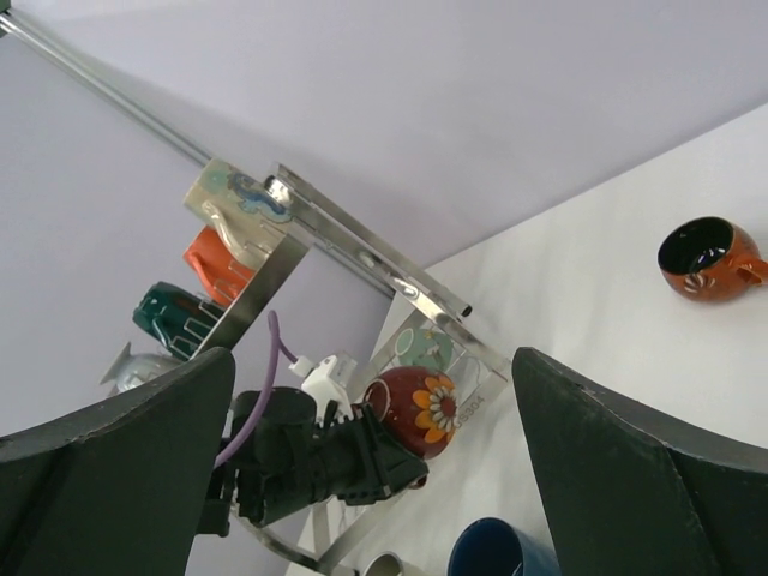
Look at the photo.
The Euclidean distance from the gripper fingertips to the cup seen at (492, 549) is 0.400 m.
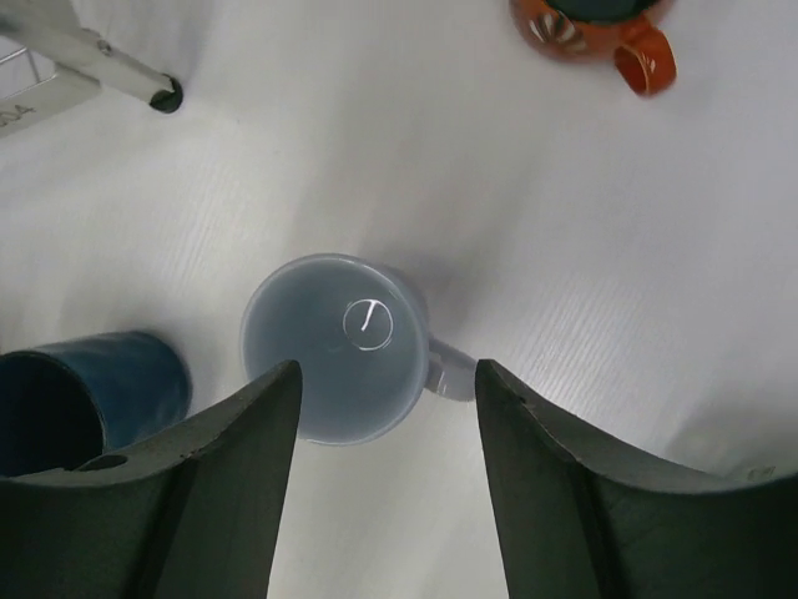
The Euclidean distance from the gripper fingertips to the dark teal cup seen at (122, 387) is 0.193 m.
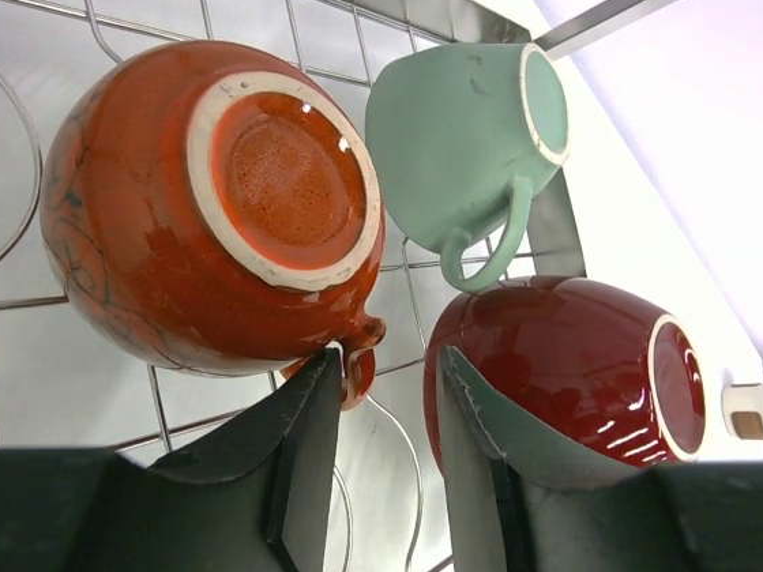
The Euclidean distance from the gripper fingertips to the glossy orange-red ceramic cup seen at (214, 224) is 0.069 m.
